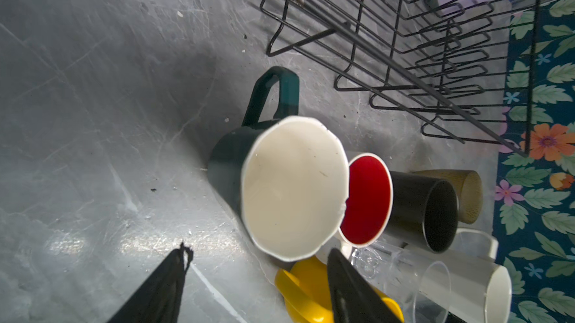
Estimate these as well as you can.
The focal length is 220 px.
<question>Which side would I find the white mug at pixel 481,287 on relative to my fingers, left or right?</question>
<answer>That's right.</answer>
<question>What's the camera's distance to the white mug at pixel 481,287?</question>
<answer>27.0 centimetres.</answer>
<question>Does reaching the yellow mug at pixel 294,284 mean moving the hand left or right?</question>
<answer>Right.</answer>
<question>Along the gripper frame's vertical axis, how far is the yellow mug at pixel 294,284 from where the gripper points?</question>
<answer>Approximately 11.9 centimetres down.</answer>
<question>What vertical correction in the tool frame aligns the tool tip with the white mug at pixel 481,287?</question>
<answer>I'd say 18.9 centimetres down.</answer>
